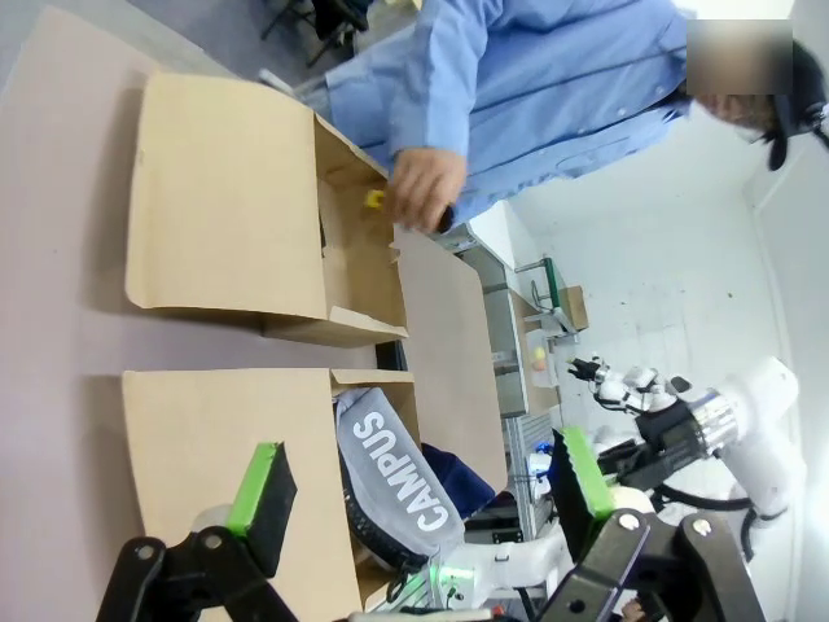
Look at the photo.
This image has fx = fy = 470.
(1) Measured side to side, is the light blue pouch at (395, 472) larger than 7.1 inches? Return a boolean.
Solution: false
